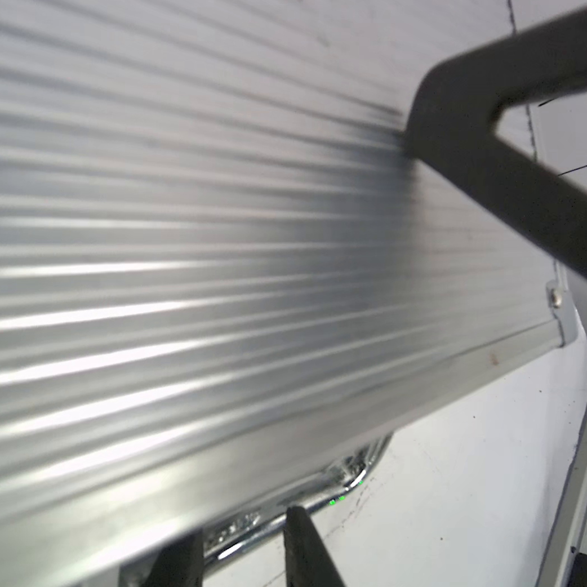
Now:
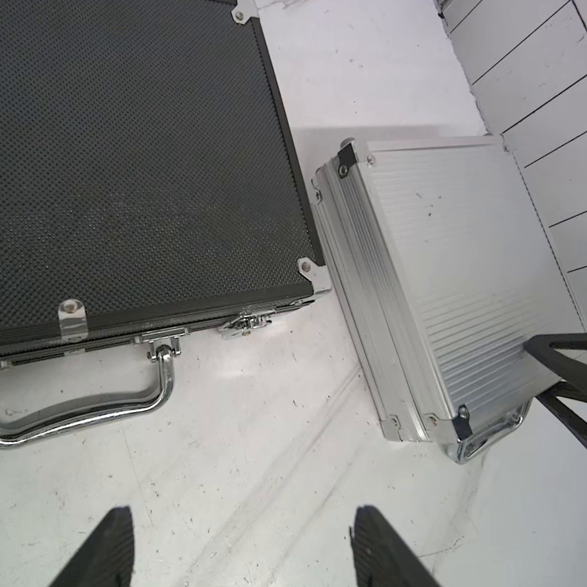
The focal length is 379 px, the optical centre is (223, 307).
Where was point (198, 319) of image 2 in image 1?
out of view
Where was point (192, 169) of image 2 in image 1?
out of view
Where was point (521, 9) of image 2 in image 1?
out of view
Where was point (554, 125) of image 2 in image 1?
out of view
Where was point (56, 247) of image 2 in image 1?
out of view
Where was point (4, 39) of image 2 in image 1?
out of view
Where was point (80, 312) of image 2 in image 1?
out of view
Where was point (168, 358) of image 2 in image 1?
out of view
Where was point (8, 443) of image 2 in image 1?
out of view
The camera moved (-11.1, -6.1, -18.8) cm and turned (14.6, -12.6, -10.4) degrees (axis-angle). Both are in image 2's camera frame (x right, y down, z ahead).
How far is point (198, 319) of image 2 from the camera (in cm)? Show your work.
Same point in image 1: out of view, so can't triangulate
Depth by eye ~ 20.8 cm
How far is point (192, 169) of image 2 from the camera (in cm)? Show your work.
Same point in image 1: out of view, so can't triangulate
Depth by eye ~ 20.9 cm
